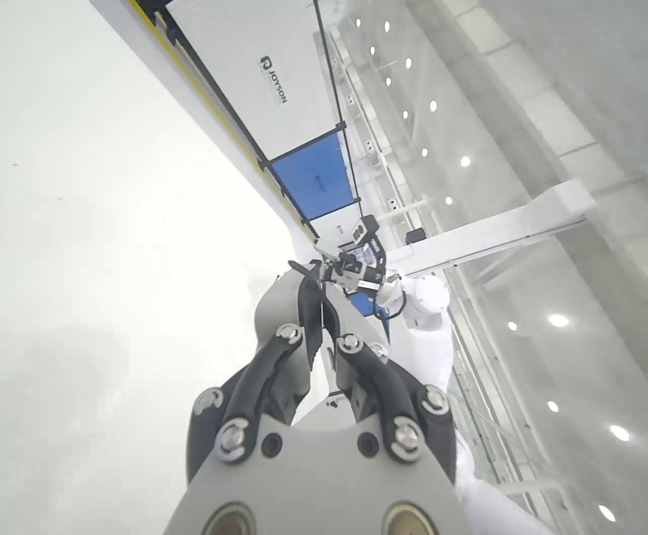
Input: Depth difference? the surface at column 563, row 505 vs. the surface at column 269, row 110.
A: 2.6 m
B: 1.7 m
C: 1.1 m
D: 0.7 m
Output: B
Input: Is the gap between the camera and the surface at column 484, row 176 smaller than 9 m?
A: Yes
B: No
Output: A
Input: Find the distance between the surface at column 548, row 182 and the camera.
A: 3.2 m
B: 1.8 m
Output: A
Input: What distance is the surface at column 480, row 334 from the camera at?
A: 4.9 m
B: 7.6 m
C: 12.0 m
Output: A
